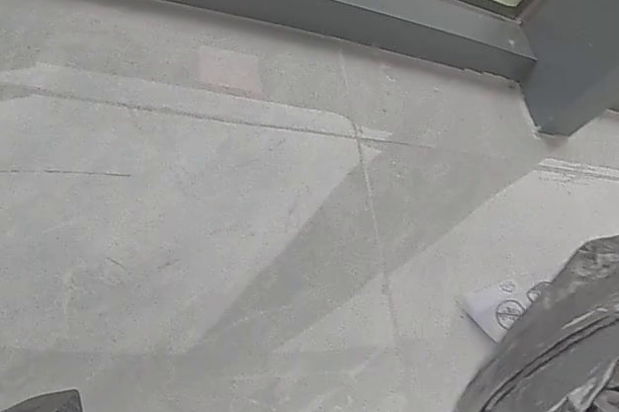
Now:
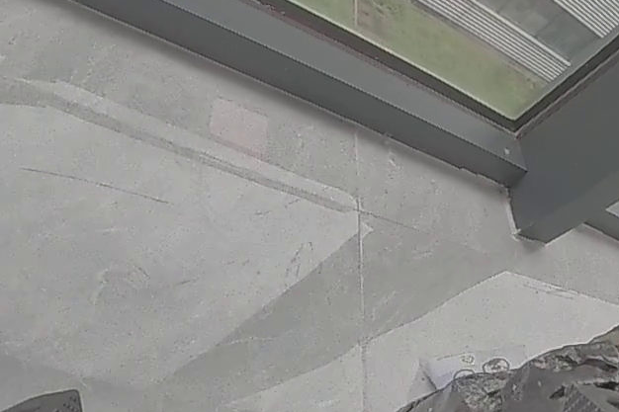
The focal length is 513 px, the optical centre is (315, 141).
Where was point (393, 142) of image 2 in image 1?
[382, 55]
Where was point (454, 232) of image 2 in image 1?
[467, 143]
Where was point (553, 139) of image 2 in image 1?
[555, 24]
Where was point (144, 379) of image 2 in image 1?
[141, 388]
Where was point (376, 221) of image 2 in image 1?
[378, 146]
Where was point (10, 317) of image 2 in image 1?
out of view
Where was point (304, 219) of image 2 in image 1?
[295, 162]
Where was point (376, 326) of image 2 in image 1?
[398, 267]
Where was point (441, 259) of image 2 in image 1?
[458, 176]
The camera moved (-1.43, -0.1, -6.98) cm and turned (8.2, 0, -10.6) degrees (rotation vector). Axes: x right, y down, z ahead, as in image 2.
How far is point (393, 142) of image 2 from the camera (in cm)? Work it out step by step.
Same point in image 1: (382, 55)
Lens distortion: small
Without the rotation = (382, 55) rotated by (-8.2, 0, 10.6) degrees = (389, 142)
Shift in x = 389 − 393 = -4 px, too small to triangulate
Depth by eye ≈ 62.8 cm
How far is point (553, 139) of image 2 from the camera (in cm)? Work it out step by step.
Same point in image 1: (555, 24)
Lens distortion: too large to triangulate
Depth by eye ≈ 66.4 cm
